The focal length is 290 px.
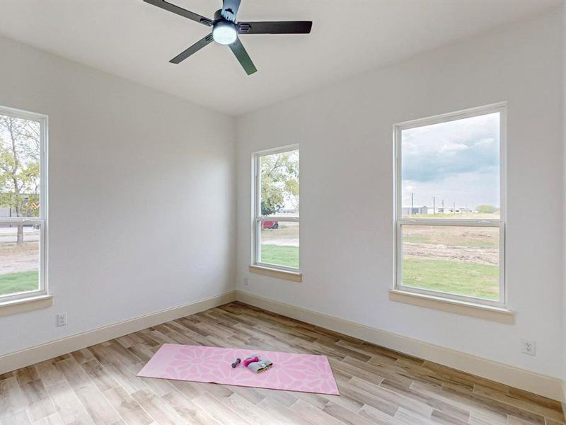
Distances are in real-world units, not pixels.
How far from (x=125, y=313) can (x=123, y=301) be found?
14cm

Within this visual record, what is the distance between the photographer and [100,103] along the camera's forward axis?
10.1ft

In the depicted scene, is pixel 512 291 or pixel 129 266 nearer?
pixel 512 291

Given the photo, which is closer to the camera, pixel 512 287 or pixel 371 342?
pixel 512 287

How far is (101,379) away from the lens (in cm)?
240

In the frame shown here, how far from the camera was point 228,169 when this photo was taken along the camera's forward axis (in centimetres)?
445

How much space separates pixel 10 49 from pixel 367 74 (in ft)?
10.9

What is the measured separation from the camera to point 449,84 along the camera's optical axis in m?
2.58

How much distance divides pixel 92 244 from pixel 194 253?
1.25 m

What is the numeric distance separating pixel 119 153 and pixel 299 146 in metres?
2.10

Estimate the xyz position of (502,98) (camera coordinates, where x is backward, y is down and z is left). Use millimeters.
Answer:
(-2324, -922, -1774)

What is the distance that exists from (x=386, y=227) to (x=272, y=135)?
2.03 meters

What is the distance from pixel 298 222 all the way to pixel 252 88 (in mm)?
1768

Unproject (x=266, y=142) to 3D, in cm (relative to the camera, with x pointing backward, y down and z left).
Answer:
(-411, -100, 23)

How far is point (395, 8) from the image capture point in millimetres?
2131

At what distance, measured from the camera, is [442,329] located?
8.55 feet

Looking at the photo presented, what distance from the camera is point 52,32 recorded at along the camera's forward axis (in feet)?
8.02

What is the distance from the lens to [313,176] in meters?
3.57

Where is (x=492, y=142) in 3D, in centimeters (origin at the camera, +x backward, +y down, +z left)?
(-244, -60, -177)

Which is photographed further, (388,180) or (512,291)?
(388,180)

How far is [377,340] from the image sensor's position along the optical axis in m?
3.00
